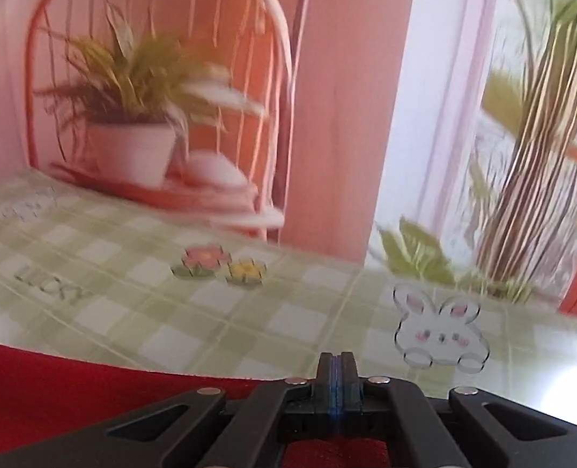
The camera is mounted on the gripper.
Give the pixel coordinates of the table.

(282, 307)

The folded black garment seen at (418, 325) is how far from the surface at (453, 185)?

I don't see the folded black garment anywhere in the frame.

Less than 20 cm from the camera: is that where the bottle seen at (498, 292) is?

No bottle in view, so I can't say.

Do you see a checked tablecloth anywhere?

yep

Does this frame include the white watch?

nope

